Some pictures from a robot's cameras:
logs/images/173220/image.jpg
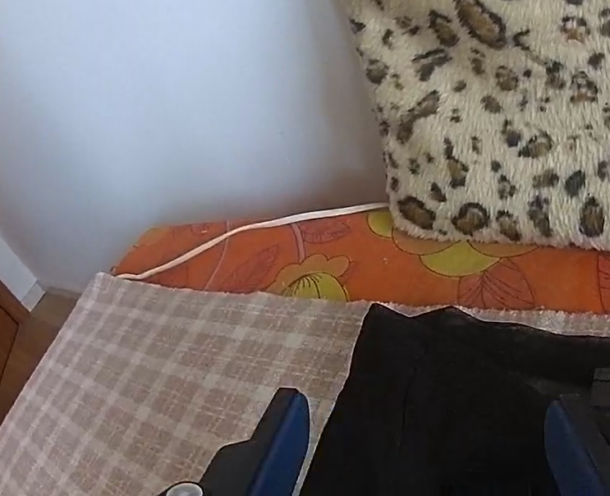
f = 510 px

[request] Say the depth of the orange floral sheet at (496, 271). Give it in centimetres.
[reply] 26.3 centimeters from the camera.
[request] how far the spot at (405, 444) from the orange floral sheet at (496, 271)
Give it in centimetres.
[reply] About 11.8 centimeters, straight-line.
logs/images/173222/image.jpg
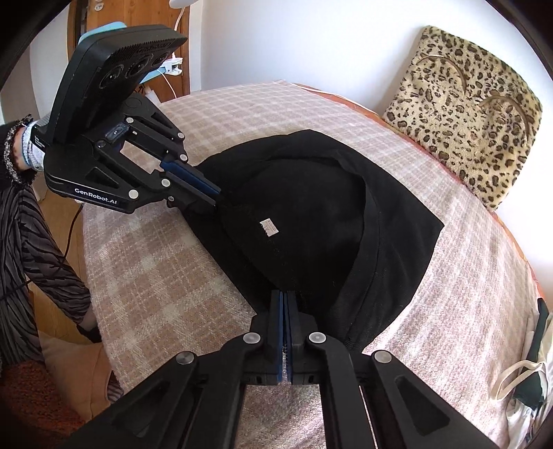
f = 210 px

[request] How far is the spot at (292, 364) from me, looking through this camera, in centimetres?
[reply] I'd say 7.3 centimeters.
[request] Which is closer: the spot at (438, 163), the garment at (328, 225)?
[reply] That's the garment at (328, 225).
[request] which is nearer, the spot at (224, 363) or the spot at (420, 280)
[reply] The spot at (224, 363) is closer to the camera.
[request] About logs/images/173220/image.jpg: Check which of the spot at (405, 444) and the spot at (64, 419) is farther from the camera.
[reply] The spot at (64, 419), I'd say.
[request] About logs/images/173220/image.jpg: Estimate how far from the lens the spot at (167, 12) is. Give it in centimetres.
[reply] Estimated at 42.0 centimeters.
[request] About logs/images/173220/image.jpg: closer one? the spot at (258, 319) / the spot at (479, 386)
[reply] The spot at (479, 386) is nearer.
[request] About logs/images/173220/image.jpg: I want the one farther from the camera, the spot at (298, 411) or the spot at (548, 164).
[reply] It's the spot at (548, 164).
